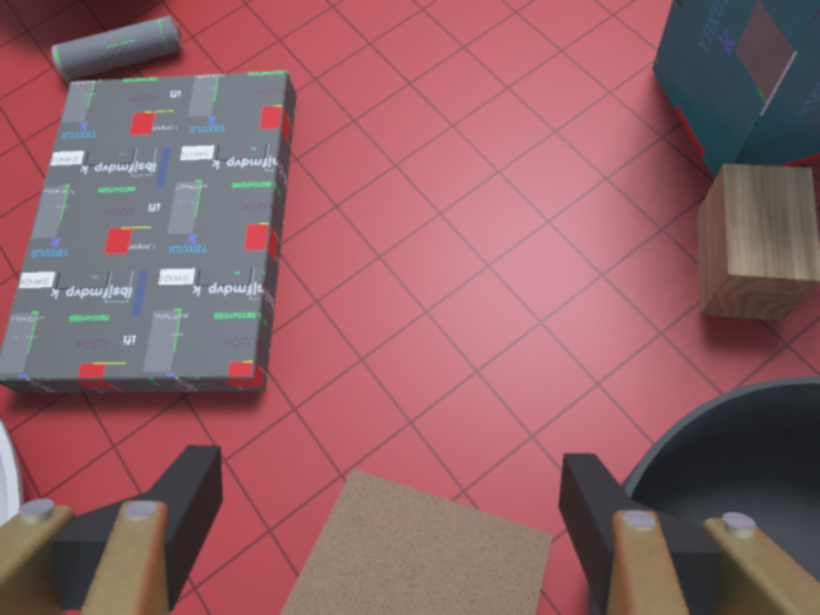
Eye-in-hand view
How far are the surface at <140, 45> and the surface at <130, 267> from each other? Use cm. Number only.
13.5

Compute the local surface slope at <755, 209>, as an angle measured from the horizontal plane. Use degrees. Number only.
0

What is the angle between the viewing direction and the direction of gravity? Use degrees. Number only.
24

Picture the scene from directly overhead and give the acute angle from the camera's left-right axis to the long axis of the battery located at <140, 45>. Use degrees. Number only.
14

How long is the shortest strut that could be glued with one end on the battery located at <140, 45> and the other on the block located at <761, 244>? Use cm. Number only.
27.7

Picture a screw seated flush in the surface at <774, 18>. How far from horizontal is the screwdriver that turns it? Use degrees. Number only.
0

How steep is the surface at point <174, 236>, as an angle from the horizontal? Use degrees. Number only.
0

